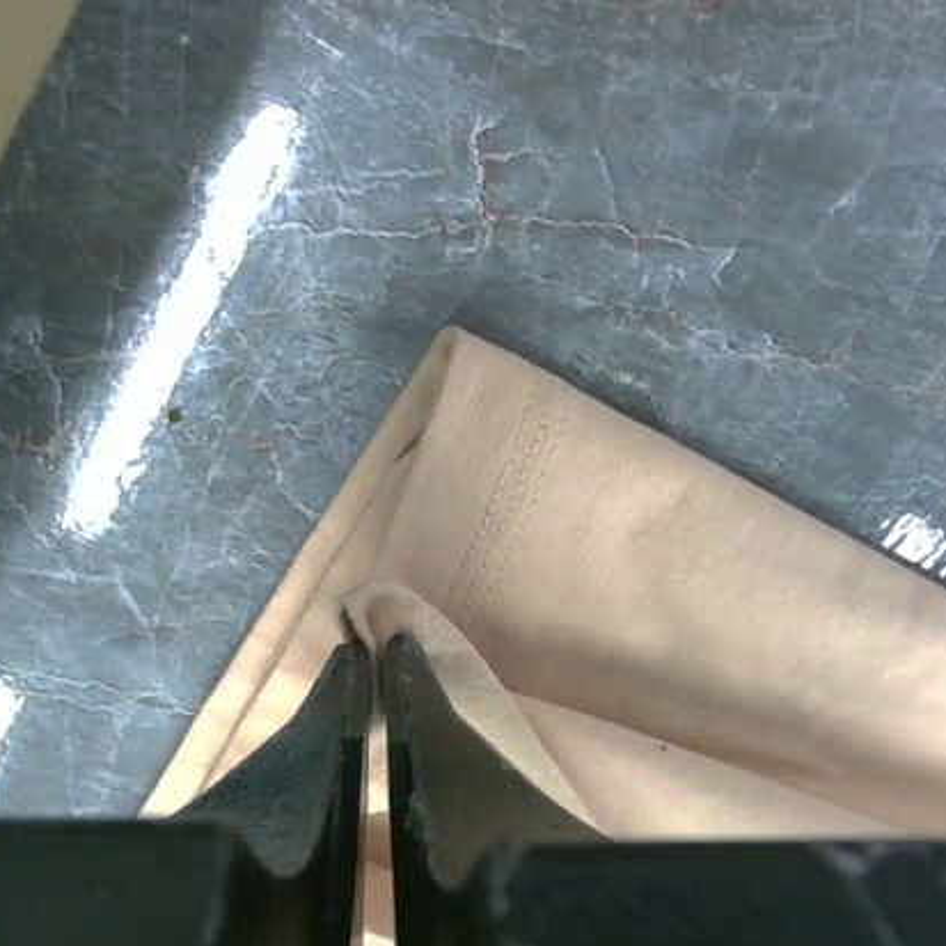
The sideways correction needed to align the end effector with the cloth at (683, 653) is 6.1 cm right.
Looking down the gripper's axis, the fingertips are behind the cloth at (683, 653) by 1.8 cm.
